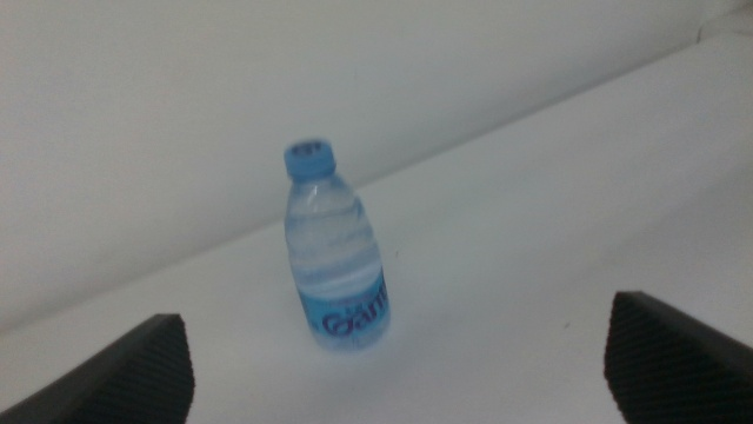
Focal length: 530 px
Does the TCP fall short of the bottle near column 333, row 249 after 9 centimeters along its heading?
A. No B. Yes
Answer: B
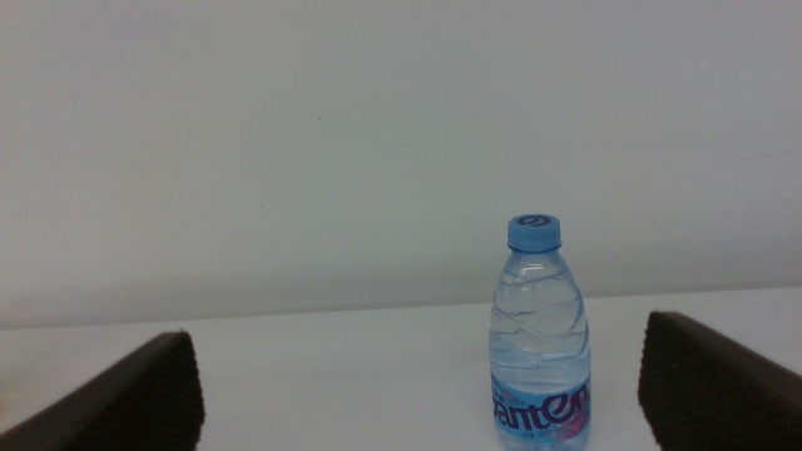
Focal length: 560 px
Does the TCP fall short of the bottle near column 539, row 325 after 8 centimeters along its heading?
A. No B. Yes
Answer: B
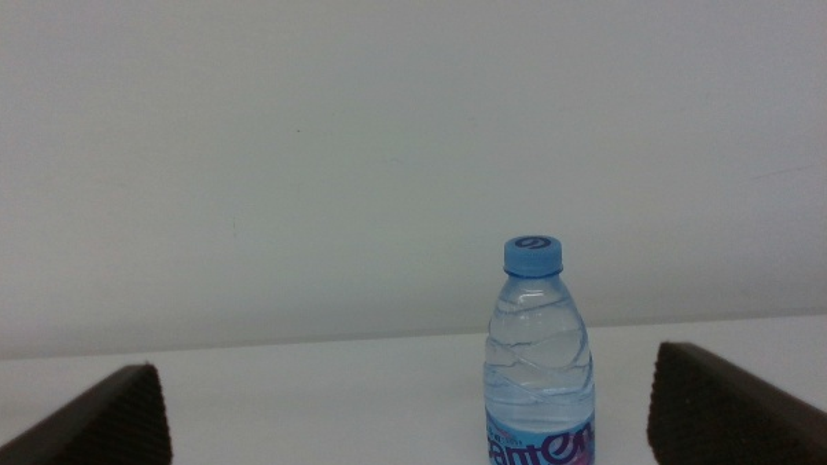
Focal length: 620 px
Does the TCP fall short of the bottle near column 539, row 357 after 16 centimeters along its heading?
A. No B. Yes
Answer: B
